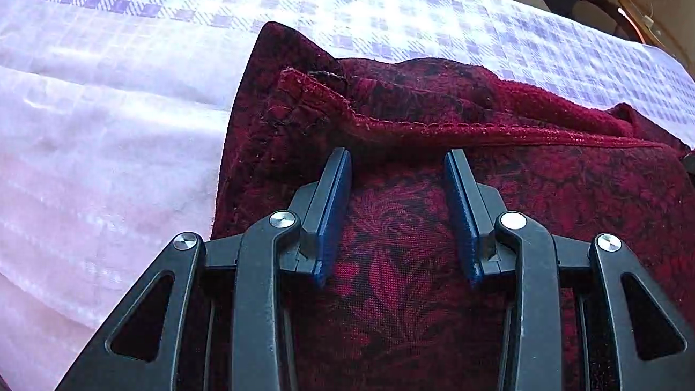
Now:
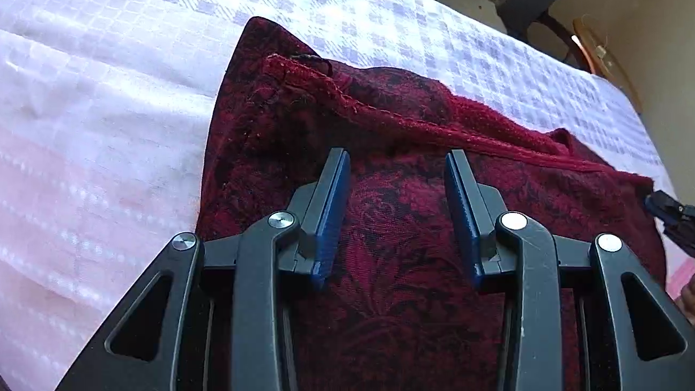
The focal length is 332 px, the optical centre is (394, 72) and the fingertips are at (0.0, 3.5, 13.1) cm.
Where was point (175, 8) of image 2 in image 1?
[188, 26]
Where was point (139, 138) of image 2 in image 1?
[155, 161]
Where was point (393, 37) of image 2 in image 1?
[429, 27]
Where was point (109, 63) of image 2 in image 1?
[123, 88]
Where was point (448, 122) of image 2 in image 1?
[494, 111]
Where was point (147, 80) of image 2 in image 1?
[162, 101]
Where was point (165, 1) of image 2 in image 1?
[178, 20]
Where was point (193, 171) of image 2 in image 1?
[212, 191]
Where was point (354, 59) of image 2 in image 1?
[386, 54]
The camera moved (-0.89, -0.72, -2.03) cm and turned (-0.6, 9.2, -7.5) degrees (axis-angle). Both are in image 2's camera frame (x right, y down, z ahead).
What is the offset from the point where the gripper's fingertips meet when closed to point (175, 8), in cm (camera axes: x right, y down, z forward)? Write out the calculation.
Same point in image 1: (188, 26)
Lens distortion: too large to triangulate
Estimated depth ≈ 16.4 cm
Right of the camera ≈ -13.1 cm
Down from the camera ≈ -3.8 cm
Offset = (right, down, depth) - fingertips = (-13.1, -3.8, 16.4) - (0.0, 3.5, 13.1) = (-13.1, -7.3, 3.3) cm
Would closing now pinch that exact spot? no
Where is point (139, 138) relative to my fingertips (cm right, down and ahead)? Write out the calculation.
Same point in image 1: (155, 161)
Lens distortion: noticeable, but triangulation still works here
Without the rotation = (155, 161) rotated by (0.6, -9.2, 7.5) degrees = (52, 130)
Disparity in x = 52 - 139 = -87 px
Pixels from centre = 52 - 394 = -342 px
Depth = (focal length × move right - pixels from centre × move ahead) / disparity = (332 × (-0.89) - (-342) × (-2.03)) / (-87) = (-295.48 - 694.26) / (-87) = -989.74 / (-87) = 11.4 cm
Right of the camera ≈ -11.4 cm
Down from the camera ≈ 3.0 cm
Offset = (right, down, depth) - fingertips = (-11.4, 3.0, 11.4) - (0.0, 3.5, 13.1) = (-11.4, -0.5, -1.7) cm
Would closing now pinch that exact spot? no
